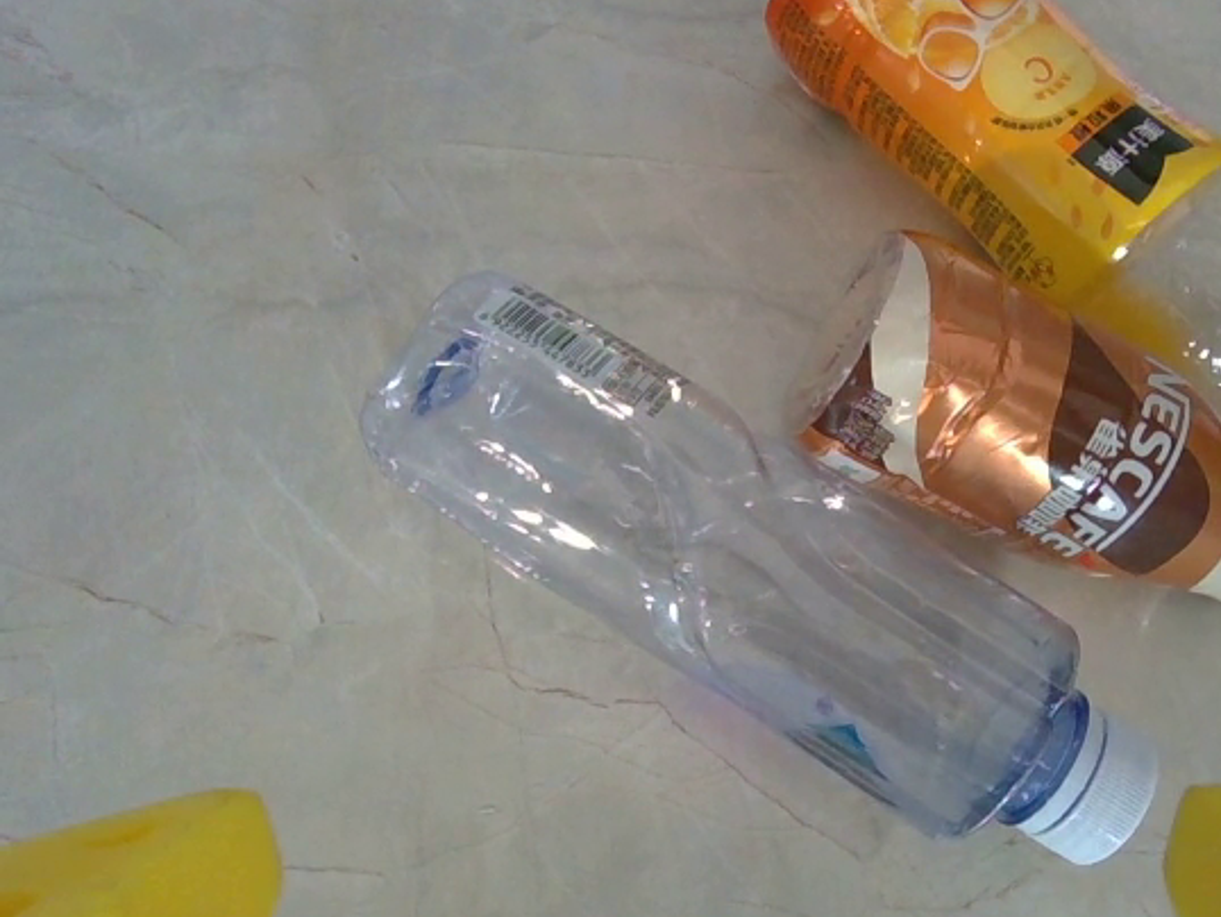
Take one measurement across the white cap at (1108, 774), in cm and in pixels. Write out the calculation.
Real size ≈ 3.0 cm
Opposite edges: (1058, 854), (1136, 732)
Apparent size = √((1136 − 1058)² + (854 − 732)²) = 145 px
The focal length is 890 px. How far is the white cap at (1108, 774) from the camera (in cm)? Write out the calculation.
Depth = focal length × real size / apparent size = 890 × 3.0 / 145 = 18.4 cm
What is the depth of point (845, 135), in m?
0.284
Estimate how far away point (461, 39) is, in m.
0.276
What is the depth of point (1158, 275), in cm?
22.0
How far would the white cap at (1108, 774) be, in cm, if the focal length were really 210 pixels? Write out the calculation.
Depth = focal length × real size / apparent size = 210 × 3.0 / 145 = 4.3 cm
